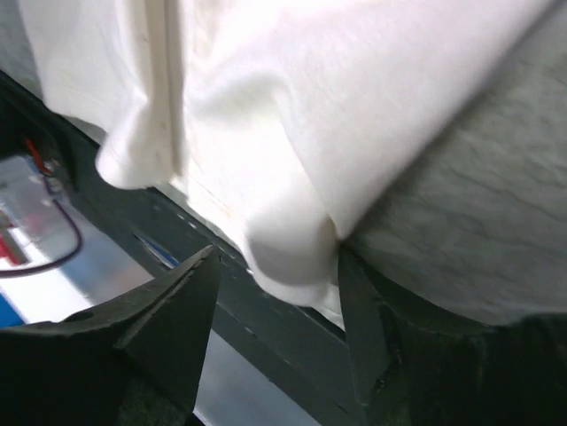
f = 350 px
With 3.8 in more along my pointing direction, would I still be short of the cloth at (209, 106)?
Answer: Nope.
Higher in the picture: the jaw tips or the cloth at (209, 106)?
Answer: The cloth at (209, 106).
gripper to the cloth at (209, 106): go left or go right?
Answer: Left.
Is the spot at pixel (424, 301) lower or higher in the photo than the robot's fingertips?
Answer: Lower.
